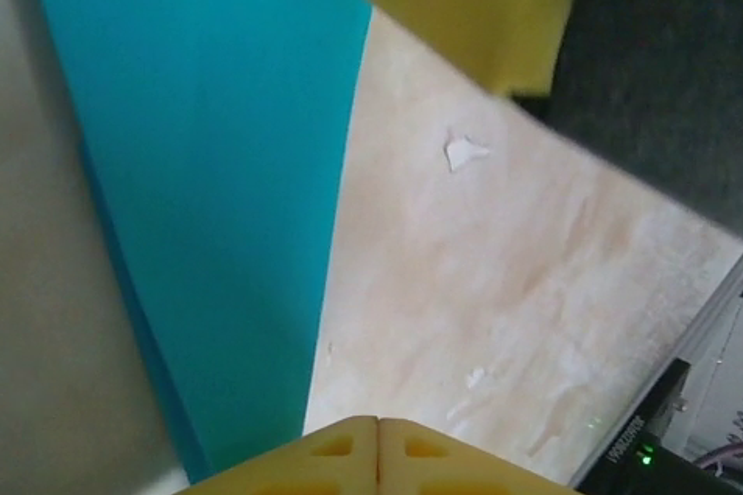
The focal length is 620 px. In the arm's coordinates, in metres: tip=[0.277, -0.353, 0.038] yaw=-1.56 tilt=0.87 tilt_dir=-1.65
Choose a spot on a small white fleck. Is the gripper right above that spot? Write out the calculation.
Small white fleck: at (464, 151)
Where the gripper would land: (296, 392)
Offset right in the image ~ 0.046 m
Offset up in the image ~ 0.030 m
Image right, in the arm's axes = (cos(yaw), sin(yaw)) = (cos(-1.56), sin(-1.56)) = (0.011, -1.000)
Image up, in the arm's axes = (-sin(yaw), cos(yaw)) = (1.000, 0.011)
Move = offset right * image right + offset up * image up = 0.046 * (0.011, -1.000) + 0.030 * (1.000, 0.011) = (0.031, -0.046) m
Target = tip + move = (0.277, -0.353) + (0.031, -0.046) = (0.308, -0.399) m
Length of the move = sqrt(0.031**2 + (-0.046)**2) = 0.055 m
Lined up (within 0.02 m)? 0.055 >= 0.02, so no
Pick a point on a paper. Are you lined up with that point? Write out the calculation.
Paper: at (198, 145)
Where the gripper would land: (296, 392)
Offset right in the image ~ -0.011 m
Offset up in the image ~ 0.048 m
Image right, in the arm's axes = (cos(yaw), sin(yaw)) = (cos(-1.56), sin(-1.56)) = (0.011, -1.000)
Image up, in the arm's axes = (-sin(yaw), cos(yaw)) = (1.000, 0.011)
Move = offset right * image right + offset up * image up = -0.011 * (0.011, -1.000) + 0.048 * (1.000, 0.011) = (0.048, 0.012) m
Target = tip + move = (0.277, -0.353) + (0.048, 0.012) = (0.325, -0.341) m
Length of the move = sqrt(0.048**2 + 0.012**2) = 0.049 m
Lined up (within 0.02 m)? 0.049 >= 0.02, so no
